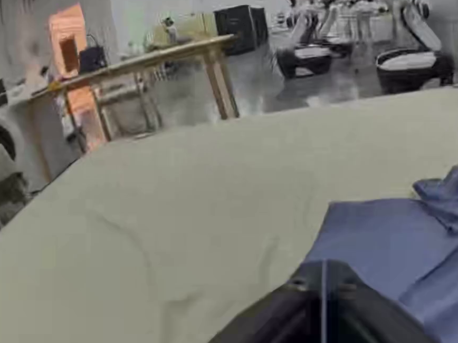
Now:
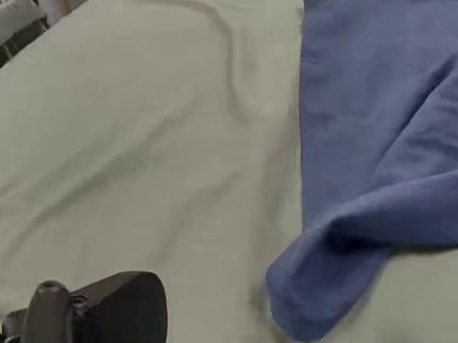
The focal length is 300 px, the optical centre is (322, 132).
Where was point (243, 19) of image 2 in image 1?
[170, 278]
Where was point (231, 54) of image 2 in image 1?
[157, 333]
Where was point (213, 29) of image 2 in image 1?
[145, 290]
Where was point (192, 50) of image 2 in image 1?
[128, 318]
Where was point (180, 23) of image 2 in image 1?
[120, 271]
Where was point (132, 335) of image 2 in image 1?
on the gripper
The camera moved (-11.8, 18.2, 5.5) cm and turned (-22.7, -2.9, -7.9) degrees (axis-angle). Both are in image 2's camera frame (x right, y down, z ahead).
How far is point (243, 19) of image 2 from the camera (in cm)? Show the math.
Same point in image 1: (170, 278)
Lens distortion: too large to triangulate
Depth by eye ≈ 39.3 cm
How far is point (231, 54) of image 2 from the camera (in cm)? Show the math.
Same point in image 1: (157, 333)
Lens distortion: too large to triangulate
Depth by eye ≈ 31.8 cm
